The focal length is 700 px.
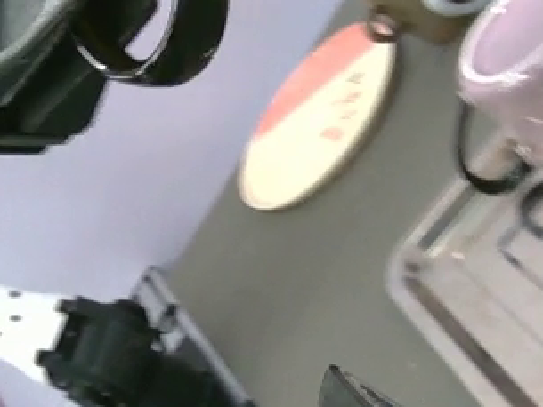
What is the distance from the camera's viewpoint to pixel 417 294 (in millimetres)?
469

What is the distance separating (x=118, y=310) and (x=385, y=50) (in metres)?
0.34

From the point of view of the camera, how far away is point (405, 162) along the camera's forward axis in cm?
57.5

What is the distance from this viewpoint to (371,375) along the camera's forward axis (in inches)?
18.44

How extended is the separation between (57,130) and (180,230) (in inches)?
25.62

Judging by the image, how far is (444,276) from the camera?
1.530 feet

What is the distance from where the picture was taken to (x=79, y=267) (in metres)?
0.85

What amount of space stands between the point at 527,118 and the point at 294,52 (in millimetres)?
523

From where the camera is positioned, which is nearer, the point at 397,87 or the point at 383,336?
the point at 383,336

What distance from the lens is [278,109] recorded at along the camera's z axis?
79.4cm

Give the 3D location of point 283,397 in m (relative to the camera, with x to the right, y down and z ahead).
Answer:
(0.010, 0.148, 0.529)

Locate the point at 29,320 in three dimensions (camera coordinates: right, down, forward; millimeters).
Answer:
(-190, 91, 523)

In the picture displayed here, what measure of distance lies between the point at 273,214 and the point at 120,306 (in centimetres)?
20.6

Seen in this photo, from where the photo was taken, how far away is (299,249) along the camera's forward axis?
627mm

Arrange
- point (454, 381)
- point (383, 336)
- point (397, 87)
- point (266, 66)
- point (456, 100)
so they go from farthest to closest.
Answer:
point (266, 66) > point (397, 87) > point (456, 100) > point (383, 336) > point (454, 381)

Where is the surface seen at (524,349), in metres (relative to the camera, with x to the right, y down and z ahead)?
(0.134, 0.079, 0.389)

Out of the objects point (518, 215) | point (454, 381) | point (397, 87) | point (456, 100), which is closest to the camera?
point (454, 381)

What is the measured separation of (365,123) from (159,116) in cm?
30.1

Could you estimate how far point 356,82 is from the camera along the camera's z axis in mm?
690

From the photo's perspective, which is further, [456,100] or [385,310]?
[456,100]

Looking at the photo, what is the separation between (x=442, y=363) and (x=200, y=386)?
0.759ft

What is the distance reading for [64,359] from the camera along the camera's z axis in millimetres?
514
